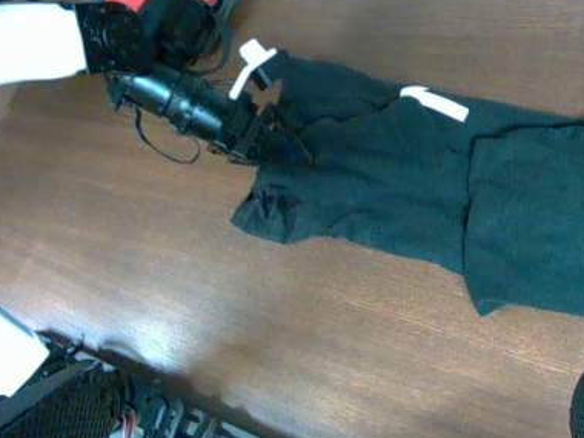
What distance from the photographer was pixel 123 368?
0.64 metres

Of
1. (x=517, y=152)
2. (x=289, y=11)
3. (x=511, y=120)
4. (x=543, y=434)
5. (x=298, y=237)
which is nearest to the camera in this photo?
(x=543, y=434)

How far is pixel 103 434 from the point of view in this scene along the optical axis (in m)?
0.10

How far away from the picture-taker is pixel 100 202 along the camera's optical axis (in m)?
0.76

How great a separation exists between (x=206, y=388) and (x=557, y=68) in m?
0.51

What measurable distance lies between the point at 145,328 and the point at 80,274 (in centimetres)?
15.3

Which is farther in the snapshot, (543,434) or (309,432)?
(309,432)

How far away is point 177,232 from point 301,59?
275 millimetres

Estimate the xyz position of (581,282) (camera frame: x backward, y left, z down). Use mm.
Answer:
(-397, -243, 53)

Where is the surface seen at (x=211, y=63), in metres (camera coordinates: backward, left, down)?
(-0.753, 0.119, -0.232)

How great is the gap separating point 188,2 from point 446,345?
1.396 ft

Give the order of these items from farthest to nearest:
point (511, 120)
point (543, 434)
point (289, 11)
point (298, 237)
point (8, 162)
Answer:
1. point (8, 162)
2. point (289, 11)
3. point (298, 237)
4. point (511, 120)
5. point (543, 434)

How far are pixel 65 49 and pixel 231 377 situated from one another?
0.36 metres

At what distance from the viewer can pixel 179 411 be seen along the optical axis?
54.6 centimetres

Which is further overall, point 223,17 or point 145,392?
point 223,17

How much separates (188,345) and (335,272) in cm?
19.9

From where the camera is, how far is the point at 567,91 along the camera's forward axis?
483mm

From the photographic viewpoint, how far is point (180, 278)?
0.64m

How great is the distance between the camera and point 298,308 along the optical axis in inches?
21.55

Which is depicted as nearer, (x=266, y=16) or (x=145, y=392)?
(x=145, y=392)

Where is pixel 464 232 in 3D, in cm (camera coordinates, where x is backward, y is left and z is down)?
(-46.6, -16.6, 1.3)

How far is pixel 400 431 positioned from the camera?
456 millimetres

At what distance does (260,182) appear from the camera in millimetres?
567
